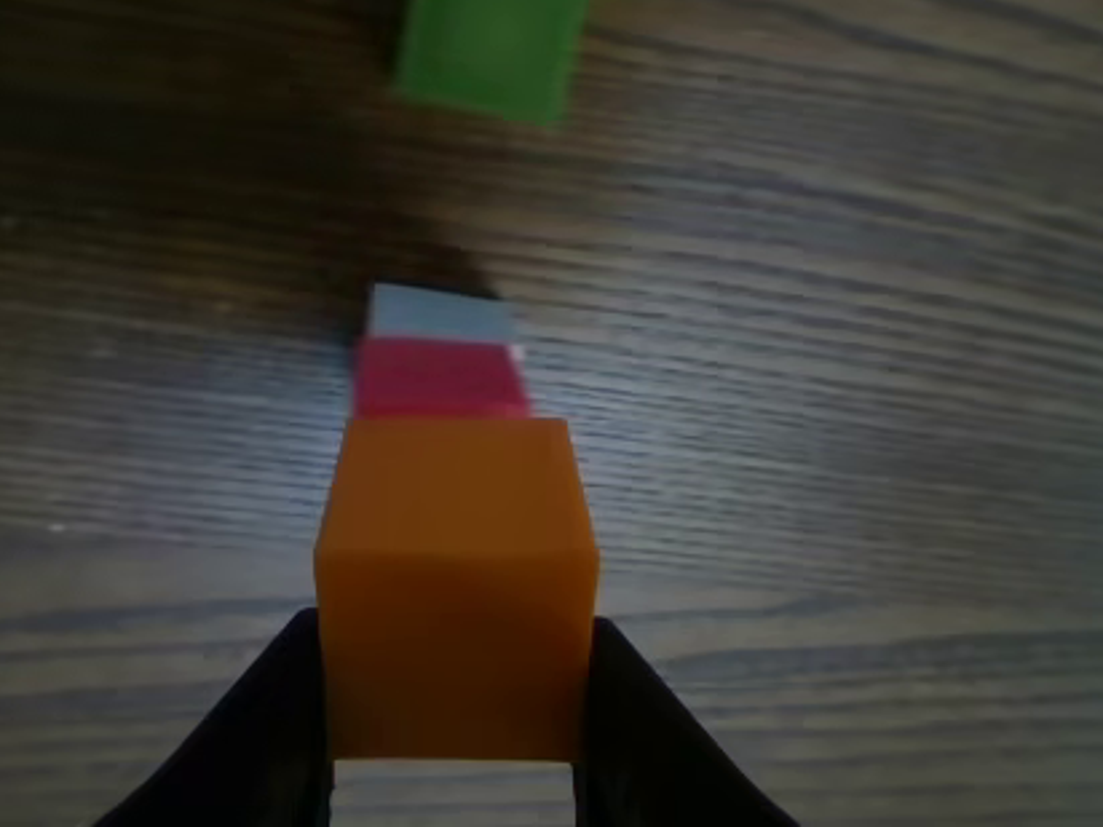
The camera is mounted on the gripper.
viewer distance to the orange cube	0.08 meters
